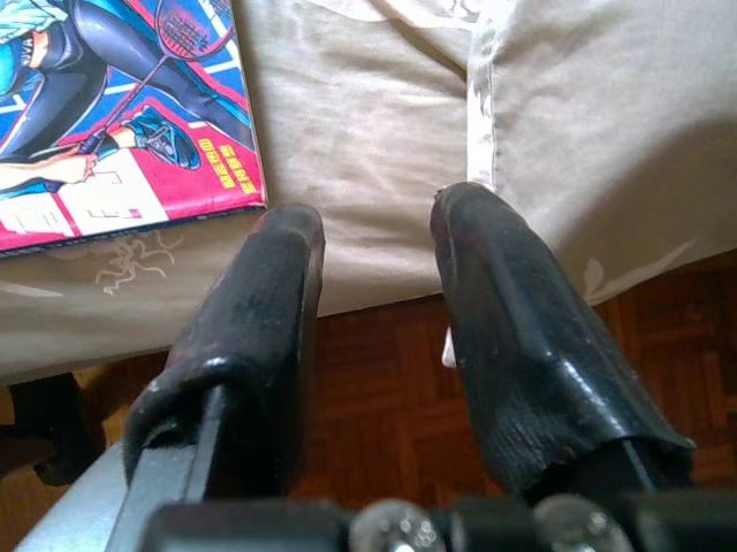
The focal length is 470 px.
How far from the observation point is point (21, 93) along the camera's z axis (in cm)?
23.7

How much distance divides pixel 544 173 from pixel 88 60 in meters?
0.24

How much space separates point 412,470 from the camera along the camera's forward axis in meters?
0.84

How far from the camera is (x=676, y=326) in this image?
35.30 inches

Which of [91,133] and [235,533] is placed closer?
[235,533]

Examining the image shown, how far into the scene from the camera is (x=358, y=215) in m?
0.26

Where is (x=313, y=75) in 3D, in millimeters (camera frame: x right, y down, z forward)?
(-28, -110, 251)

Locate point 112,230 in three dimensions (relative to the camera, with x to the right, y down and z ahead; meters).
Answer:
(-0.135, -0.023, 0.243)

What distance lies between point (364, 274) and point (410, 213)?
1.75 inches

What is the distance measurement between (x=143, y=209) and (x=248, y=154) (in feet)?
0.21

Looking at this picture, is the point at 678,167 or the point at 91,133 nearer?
the point at 678,167

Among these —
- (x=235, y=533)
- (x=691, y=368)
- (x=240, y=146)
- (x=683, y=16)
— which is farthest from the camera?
(x=691, y=368)

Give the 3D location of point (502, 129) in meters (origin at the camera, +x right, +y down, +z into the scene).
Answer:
(0.066, -0.069, 0.218)

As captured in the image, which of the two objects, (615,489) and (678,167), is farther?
(678,167)

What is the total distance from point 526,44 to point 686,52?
6.3 centimetres

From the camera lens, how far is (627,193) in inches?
7.90

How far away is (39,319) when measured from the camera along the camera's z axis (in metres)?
0.26

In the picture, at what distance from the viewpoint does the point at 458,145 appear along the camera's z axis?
25.4cm

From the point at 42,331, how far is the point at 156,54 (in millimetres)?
171

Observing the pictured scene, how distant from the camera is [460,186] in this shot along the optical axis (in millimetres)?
99

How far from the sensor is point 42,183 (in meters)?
0.24

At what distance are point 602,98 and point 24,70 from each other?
0.28 meters

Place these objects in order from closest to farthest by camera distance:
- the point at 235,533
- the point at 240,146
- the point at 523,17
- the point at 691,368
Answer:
the point at 235,533, the point at 523,17, the point at 240,146, the point at 691,368
